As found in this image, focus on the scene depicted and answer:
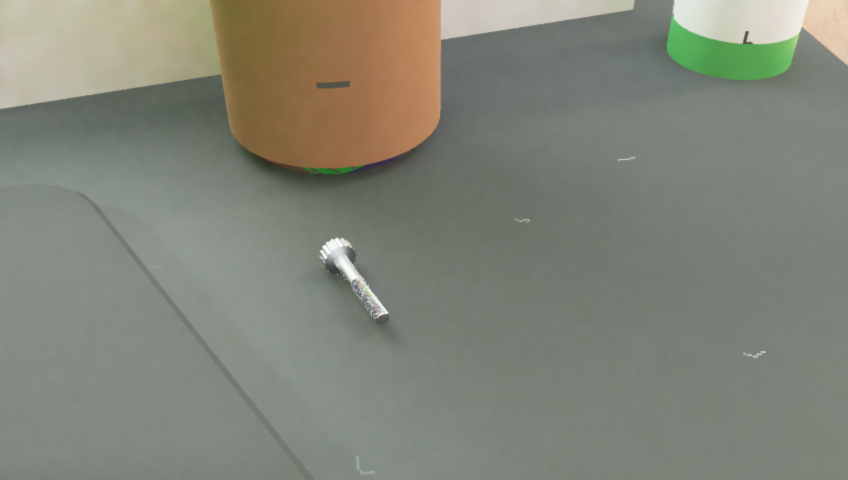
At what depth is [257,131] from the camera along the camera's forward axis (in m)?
0.271

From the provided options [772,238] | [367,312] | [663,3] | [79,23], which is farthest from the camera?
[663,3]

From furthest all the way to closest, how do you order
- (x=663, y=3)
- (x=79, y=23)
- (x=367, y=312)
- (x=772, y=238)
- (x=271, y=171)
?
(x=663, y=3), (x=79, y=23), (x=271, y=171), (x=772, y=238), (x=367, y=312)

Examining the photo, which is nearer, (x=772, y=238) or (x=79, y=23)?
(x=772, y=238)

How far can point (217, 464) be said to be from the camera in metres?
0.174

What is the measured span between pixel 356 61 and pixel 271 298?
7.5 cm

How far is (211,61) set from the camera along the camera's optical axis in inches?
13.13

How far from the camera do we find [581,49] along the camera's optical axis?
35.5 centimetres

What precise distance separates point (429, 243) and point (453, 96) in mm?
92

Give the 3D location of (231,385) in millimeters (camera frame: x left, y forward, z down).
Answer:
(43, 191, 33)

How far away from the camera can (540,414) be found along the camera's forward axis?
0.646 ft

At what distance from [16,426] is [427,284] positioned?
106mm

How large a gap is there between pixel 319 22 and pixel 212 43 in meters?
0.104

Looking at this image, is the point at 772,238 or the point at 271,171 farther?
the point at 271,171

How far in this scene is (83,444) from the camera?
178 millimetres

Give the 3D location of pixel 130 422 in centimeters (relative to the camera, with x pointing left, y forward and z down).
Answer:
(6.3, 18.2, 3.9)

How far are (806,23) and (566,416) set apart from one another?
30.52 inches

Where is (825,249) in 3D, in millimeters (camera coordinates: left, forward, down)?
(-116, 246, 3)

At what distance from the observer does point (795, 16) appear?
1.054ft

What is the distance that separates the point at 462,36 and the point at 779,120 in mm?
134

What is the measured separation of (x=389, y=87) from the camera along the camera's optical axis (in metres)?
0.260

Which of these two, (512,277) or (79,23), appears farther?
(79,23)

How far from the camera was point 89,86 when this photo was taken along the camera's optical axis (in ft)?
1.058
